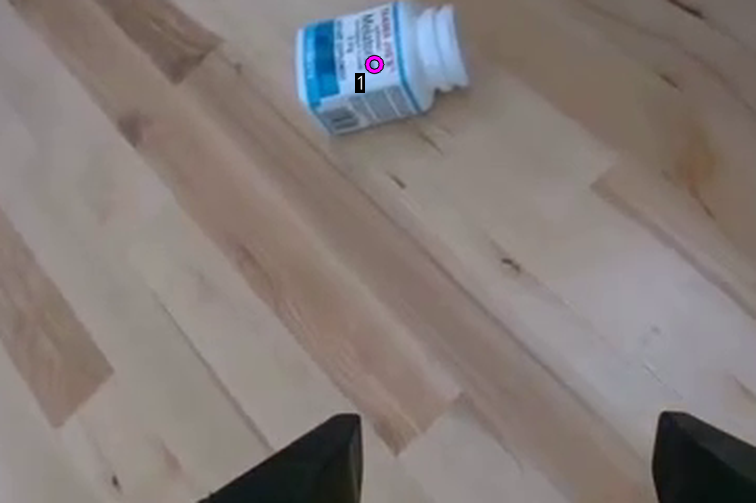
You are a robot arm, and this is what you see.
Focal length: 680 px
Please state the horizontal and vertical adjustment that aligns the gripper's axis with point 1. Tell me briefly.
Move the gripper 4.9 cm to the left and 6.2 cm up.
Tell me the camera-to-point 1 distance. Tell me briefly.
Roughly 33.0 cm from the viewpoint.
